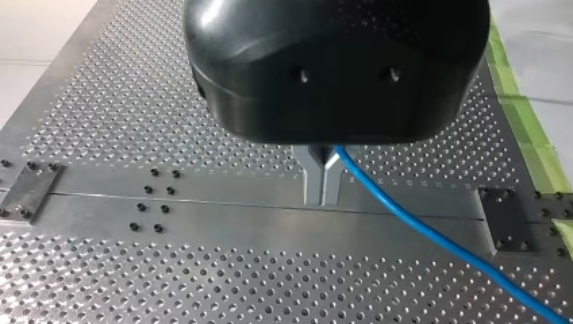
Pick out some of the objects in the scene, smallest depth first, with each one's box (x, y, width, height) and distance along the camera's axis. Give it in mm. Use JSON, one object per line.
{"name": "black metal bracket", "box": [476, 188, 61, 66], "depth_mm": 537}
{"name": "green tape", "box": [487, 20, 85, 173], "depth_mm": 608}

